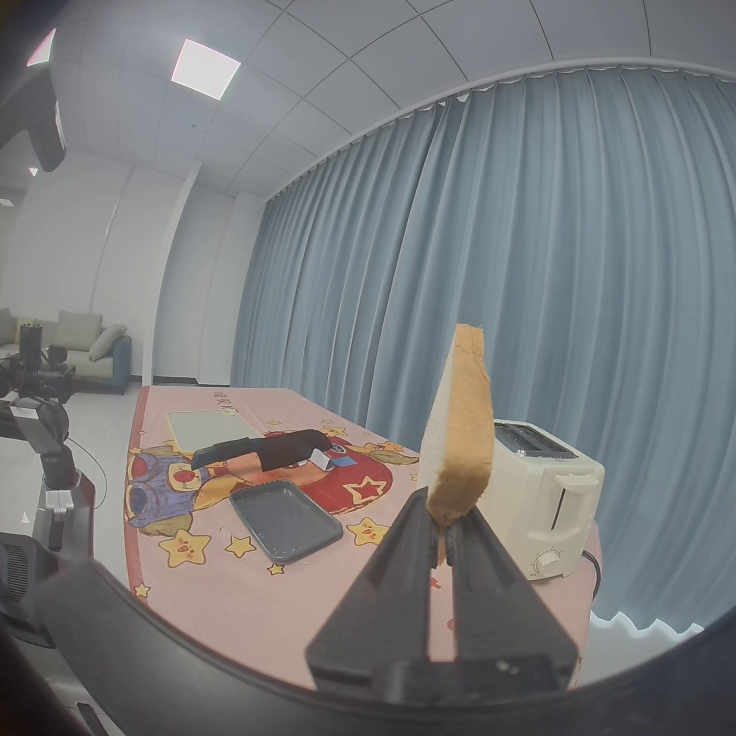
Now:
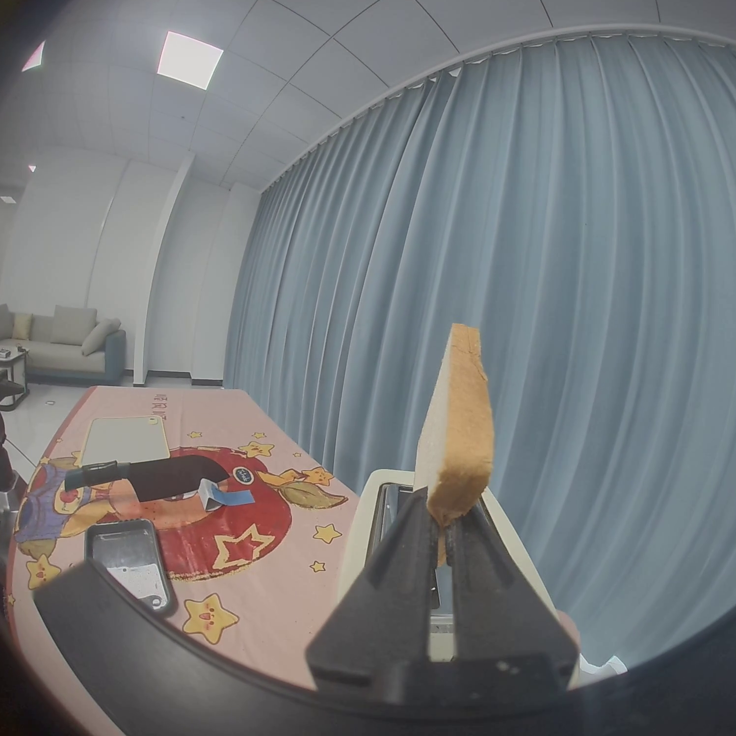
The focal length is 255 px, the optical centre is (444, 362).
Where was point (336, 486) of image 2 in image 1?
[408, 452]
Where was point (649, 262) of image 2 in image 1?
[630, 278]
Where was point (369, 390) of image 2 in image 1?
[397, 386]
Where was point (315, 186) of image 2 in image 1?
[329, 198]
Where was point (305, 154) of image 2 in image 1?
[313, 165]
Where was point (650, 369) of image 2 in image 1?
[632, 360]
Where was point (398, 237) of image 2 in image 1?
[419, 252]
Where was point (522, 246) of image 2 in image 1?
[530, 264]
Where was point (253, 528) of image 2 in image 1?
[368, 478]
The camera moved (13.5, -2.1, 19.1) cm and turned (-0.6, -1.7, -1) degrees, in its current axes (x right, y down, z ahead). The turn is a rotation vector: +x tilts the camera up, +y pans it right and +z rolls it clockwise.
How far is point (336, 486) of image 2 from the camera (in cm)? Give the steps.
Match in image 1: (408, 452)
Lens distortion: too large to triangulate
Depth ≈ 44.5 cm
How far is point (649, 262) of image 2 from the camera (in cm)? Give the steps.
Match in image 1: (630, 278)
Lens distortion: too large to triangulate
Depth ≈ 58.9 cm
